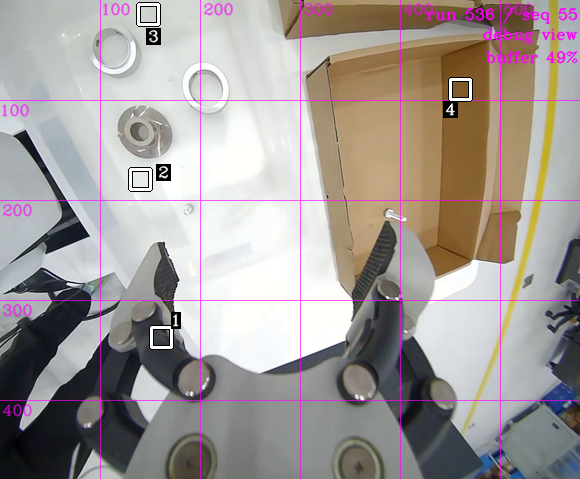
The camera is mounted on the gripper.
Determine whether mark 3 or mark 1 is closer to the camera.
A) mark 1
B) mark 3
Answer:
A)
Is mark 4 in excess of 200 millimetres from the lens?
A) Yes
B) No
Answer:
A)
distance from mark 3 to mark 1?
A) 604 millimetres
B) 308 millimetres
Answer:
B)
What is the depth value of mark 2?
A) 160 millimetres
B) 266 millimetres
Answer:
B)
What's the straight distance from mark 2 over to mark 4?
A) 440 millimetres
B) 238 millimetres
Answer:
A)
